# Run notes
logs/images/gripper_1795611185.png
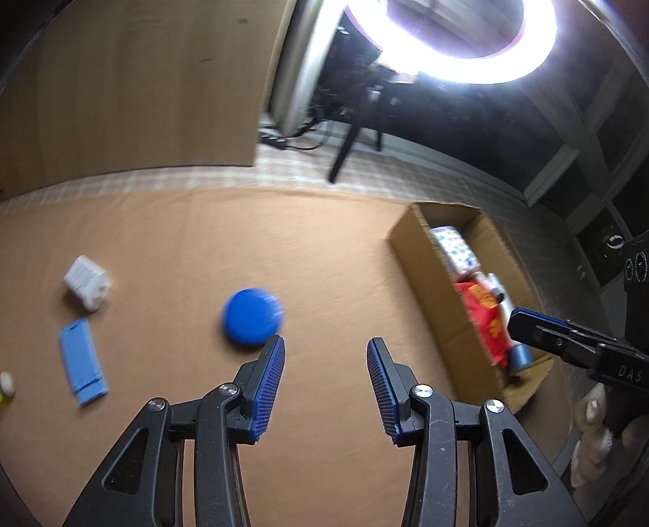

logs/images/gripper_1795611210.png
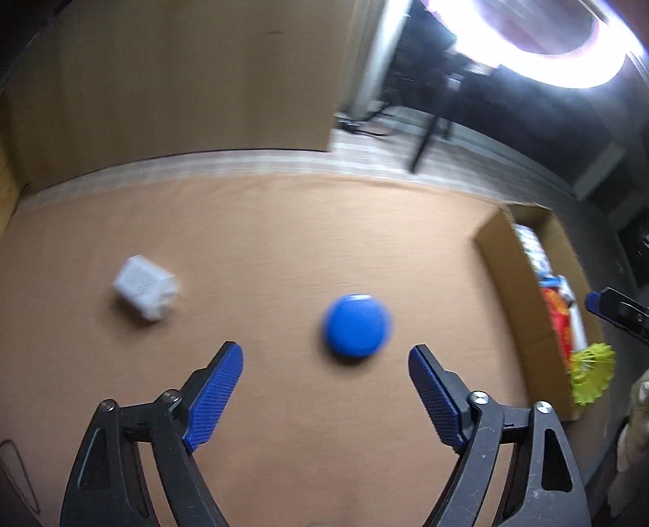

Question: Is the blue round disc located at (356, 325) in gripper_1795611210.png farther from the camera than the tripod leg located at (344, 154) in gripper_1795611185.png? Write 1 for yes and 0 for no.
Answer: 0

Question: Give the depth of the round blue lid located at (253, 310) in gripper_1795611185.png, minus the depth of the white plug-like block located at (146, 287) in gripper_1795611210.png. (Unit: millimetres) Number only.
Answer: 53

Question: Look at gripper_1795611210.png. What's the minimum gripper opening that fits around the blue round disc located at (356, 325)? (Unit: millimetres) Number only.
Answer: 50

